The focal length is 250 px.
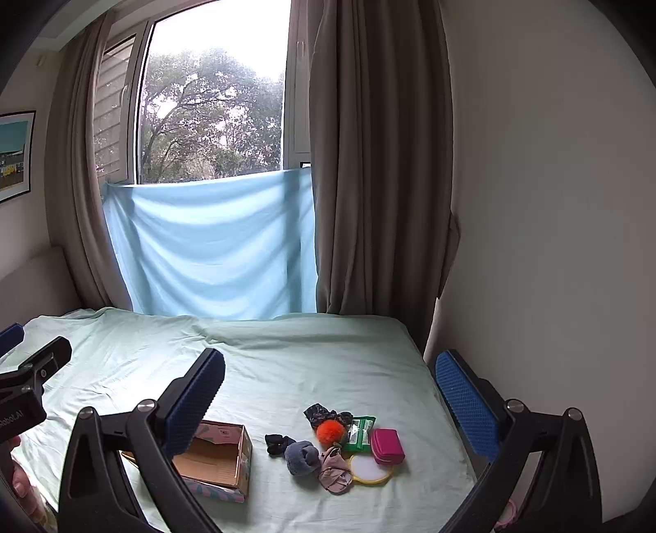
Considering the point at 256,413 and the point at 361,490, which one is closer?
the point at 361,490

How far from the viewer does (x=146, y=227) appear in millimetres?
1040

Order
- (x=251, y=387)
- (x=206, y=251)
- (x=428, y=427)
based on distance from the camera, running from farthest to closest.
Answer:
1. (x=206, y=251)
2. (x=251, y=387)
3. (x=428, y=427)

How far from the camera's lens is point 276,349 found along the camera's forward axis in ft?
2.810

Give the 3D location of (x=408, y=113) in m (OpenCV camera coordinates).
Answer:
(0.310, -0.637, 0.772)

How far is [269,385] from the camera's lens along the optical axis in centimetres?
71.3

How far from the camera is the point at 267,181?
1.024 metres

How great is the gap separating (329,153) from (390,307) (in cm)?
69.5

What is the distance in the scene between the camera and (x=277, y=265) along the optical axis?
3.856 feet

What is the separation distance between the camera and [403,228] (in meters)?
0.965

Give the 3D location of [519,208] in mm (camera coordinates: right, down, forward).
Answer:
(514, -190, 509)

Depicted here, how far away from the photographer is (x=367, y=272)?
39.47 inches

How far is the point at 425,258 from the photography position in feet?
3.240

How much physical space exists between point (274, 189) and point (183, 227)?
19.24 inches

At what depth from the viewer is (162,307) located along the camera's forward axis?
3.973 feet

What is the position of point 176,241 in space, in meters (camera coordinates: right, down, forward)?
(-0.750, -0.192, 1.084)

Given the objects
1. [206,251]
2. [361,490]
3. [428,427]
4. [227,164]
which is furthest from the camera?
[206,251]

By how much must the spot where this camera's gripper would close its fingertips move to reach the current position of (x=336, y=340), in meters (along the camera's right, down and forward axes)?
(0.031, 0.181, 0.758)

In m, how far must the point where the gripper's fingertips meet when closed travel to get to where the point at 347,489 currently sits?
0.511

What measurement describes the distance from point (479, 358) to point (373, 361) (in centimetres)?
36.4

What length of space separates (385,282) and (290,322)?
0.421m

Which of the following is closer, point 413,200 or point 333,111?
point 333,111

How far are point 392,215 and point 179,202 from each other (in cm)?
96.8

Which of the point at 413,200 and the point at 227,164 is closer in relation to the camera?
the point at 413,200

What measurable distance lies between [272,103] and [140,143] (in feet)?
2.436

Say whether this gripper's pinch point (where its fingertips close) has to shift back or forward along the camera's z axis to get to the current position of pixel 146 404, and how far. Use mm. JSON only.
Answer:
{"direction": "back", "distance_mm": 67}

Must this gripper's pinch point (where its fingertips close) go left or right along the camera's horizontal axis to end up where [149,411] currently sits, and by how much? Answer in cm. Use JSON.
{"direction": "left", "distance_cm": 6.1}
